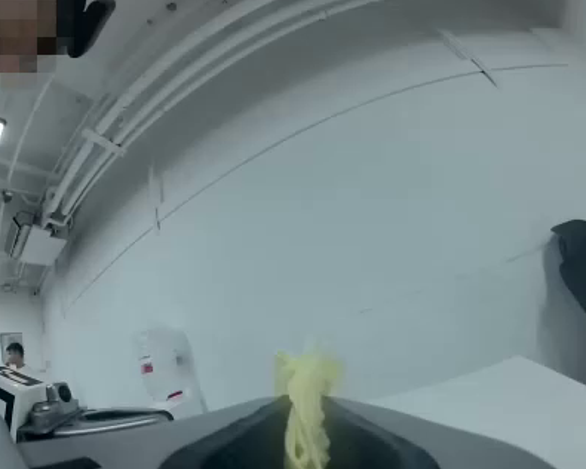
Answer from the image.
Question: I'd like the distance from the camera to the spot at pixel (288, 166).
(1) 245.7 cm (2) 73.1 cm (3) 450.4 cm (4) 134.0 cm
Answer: (4)

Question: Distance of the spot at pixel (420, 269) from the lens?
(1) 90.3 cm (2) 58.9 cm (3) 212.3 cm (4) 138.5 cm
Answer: (1)

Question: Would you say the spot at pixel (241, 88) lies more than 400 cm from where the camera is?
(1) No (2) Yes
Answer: (1)

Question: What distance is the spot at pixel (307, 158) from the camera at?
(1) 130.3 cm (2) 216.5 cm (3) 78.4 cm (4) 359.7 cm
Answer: (1)

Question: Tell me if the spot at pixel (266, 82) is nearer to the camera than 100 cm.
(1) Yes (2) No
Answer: (2)

